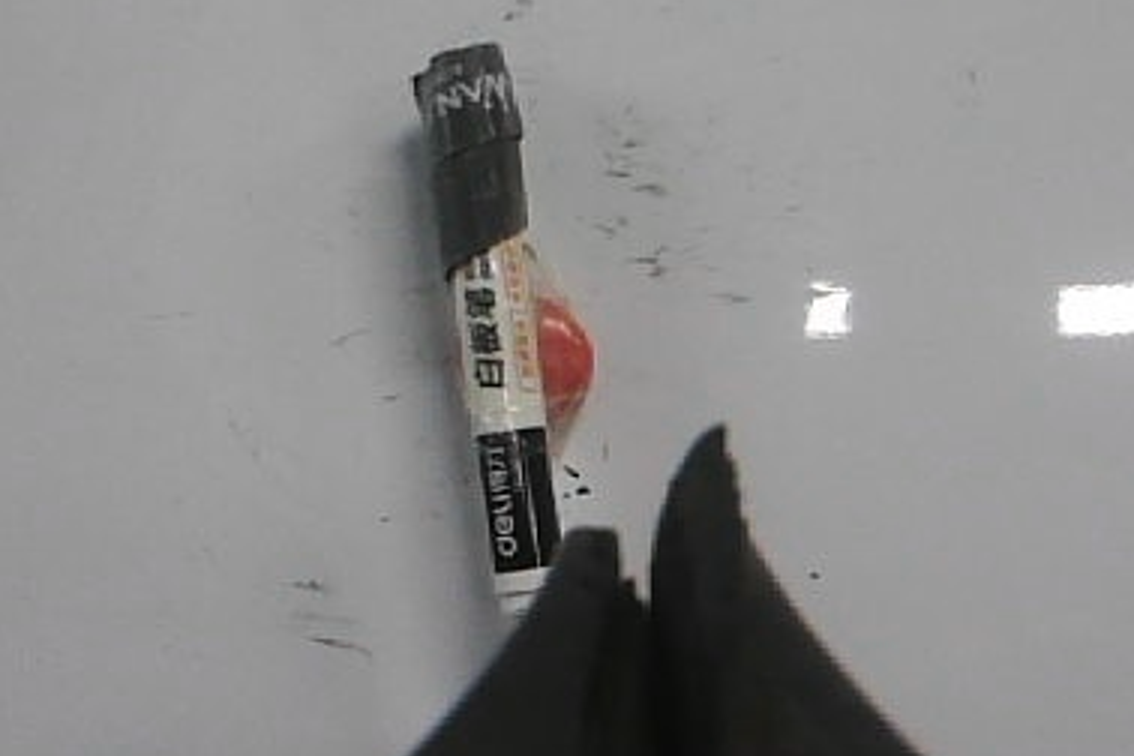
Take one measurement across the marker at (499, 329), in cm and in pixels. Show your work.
True size: about 1.6 cm
Opposite edges: (459, 336), (536, 324)
Apparent size = sqrt((536 - 459)^2 + (336 - 324)^2) = 78 px
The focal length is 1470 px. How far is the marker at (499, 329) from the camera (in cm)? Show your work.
Depth = focal length * true size / apparent size = 1470 * 1.6 / 78 = 30.2 cm
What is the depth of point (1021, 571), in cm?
31.8
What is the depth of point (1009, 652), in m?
0.32
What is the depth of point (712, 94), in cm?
32.6
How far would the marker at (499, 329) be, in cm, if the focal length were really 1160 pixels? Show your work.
Depth = focal length * true size / apparent size = 1160 * 1.6 / 78 = 23.8 cm
